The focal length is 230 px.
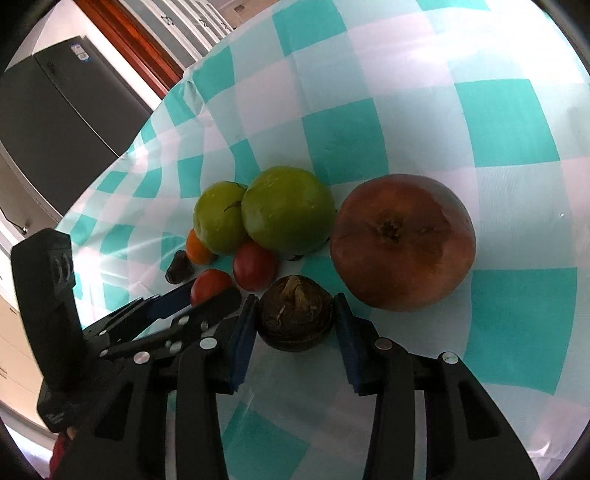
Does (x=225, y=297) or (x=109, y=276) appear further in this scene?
(x=109, y=276)

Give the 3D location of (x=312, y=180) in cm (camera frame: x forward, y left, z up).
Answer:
(13.4, -1.0, 4.0)

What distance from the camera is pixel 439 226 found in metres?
0.06

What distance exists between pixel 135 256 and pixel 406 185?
1.095 feet

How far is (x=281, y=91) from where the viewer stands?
6.20 inches

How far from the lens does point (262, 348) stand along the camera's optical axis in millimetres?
137

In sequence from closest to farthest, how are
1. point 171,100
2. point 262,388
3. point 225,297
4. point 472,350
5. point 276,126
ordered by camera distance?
point 472,350 → point 262,388 → point 225,297 → point 276,126 → point 171,100

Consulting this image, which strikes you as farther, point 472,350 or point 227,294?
point 227,294

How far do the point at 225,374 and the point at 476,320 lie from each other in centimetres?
11.2

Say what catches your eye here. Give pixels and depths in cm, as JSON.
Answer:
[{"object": "mangosteen", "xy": [295, 314], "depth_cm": 10.2}]

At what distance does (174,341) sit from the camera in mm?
103

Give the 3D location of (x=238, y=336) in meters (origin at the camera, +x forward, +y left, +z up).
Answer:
(0.081, 0.022, -0.035)

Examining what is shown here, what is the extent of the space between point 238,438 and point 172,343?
76 mm

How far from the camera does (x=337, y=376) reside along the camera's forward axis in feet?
0.34

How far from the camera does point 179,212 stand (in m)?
0.29

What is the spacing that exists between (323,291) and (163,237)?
9.90 inches

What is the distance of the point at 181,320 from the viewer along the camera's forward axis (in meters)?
0.12

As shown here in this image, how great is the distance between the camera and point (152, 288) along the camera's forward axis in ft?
0.87
